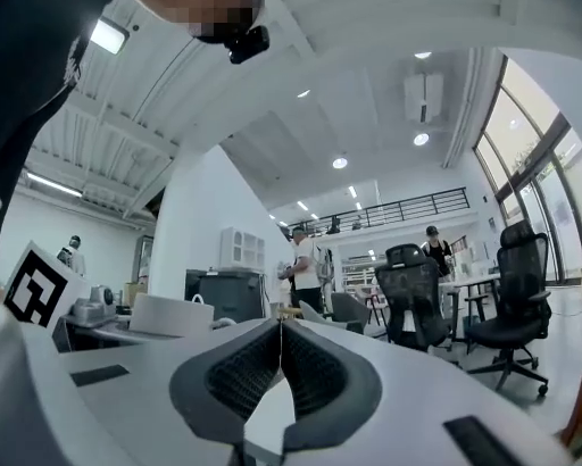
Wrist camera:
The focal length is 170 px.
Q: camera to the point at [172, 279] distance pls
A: 4.3 feet.
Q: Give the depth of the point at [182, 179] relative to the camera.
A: 5.3 feet.
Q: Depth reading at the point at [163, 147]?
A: 5.9 feet.
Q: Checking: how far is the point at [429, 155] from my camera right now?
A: 16.1 feet.
